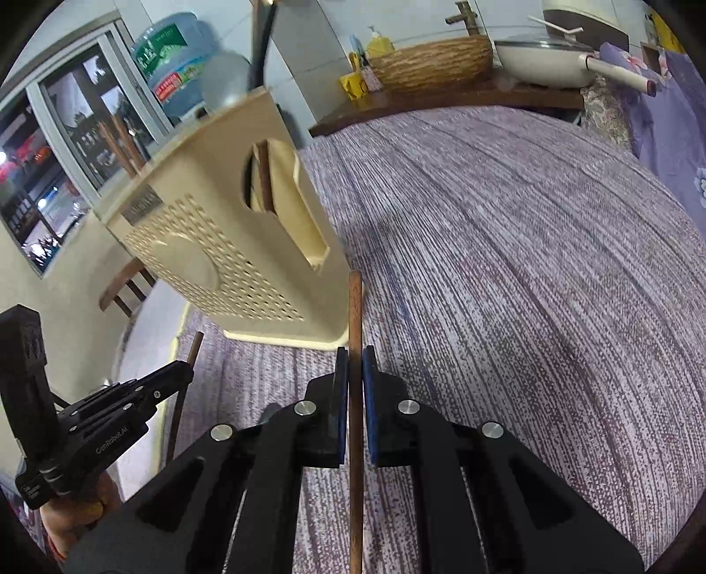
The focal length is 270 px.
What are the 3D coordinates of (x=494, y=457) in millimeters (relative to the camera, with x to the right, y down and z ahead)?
(36, 44, 52)

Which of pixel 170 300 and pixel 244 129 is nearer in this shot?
pixel 244 129

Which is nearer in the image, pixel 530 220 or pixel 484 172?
pixel 530 220

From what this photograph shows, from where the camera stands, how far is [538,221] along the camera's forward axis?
0.18m

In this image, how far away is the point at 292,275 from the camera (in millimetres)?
133

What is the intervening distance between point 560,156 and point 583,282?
18.9cm

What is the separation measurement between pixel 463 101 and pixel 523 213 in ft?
1.60

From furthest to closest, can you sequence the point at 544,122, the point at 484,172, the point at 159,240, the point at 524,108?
the point at 524,108
the point at 544,122
the point at 484,172
the point at 159,240

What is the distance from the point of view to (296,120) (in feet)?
2.58

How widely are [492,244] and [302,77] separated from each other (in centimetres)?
85.7

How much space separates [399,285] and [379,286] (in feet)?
0.05

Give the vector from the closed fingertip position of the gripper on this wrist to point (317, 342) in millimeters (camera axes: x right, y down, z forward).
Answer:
(-26, 2, 52)

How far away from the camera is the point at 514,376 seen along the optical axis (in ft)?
0.40

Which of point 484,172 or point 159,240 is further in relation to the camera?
point 484,172

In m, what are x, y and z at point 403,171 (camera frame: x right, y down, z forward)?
(0.059, -0.134, 0.297)

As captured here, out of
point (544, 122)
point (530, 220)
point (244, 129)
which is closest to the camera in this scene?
point (244, 129)

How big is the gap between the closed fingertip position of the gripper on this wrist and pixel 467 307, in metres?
0.08

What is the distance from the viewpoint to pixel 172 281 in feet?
0.54

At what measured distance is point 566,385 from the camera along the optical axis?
0.10 meters

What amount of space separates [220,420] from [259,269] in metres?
0.13

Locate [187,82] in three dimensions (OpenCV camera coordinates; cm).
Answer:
(-50.9, -61.9, 53.5)

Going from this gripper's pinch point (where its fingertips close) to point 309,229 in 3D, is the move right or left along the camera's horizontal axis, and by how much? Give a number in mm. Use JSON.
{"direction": "left", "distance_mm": 26}

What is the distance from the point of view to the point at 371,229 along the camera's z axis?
25.0 cm

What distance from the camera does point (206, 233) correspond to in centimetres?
10.8

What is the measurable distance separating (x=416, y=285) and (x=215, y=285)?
0.13 m

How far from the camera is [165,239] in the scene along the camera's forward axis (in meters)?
0.12

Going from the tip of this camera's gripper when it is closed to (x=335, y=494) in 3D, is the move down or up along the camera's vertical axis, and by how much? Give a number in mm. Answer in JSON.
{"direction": "down", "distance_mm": 76}
